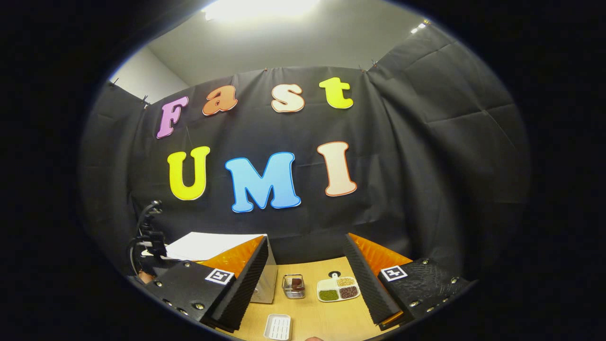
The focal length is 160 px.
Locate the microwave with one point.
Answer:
(208, 246)

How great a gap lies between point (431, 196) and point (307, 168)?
62.5cm

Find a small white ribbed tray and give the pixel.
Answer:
(278, 327)

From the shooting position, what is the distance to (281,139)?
732 mm

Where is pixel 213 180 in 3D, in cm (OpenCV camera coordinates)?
(-45.1, 3.6, 66.2)

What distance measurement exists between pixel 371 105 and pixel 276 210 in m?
0.887

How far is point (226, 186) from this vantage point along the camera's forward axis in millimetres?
669

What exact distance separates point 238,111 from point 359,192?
2.675ft

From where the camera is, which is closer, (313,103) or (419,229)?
(419,229)

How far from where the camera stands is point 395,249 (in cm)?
63.1

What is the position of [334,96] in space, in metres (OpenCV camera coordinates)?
(0.183, -0.532, 0.800)

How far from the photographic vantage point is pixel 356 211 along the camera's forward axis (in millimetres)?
722

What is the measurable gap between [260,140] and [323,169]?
0.351 meters

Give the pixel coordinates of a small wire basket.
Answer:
(294, 287)

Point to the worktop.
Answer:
(326, 318)

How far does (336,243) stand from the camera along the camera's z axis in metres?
0.686

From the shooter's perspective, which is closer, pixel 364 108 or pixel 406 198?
pixel 406 198

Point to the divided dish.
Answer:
(339,289)

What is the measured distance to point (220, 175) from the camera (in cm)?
67.0

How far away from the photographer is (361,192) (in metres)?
0.741

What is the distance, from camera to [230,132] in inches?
27.46
